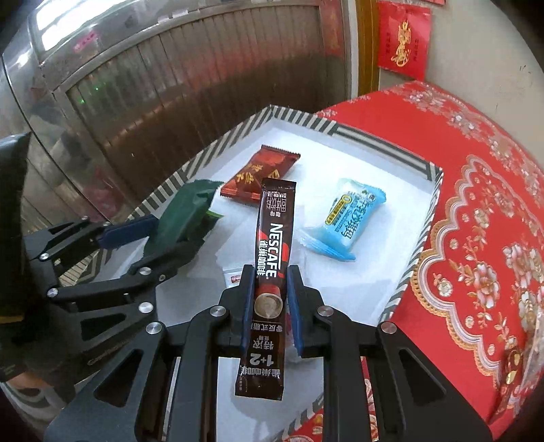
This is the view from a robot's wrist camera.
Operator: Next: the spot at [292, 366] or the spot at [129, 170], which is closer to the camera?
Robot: spot at [292, 366]
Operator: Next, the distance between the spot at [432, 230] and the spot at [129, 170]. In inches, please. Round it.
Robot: 20
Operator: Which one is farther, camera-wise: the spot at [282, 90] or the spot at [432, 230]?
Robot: spot at [282, 90]
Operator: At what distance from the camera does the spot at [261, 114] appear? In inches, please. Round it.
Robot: 10
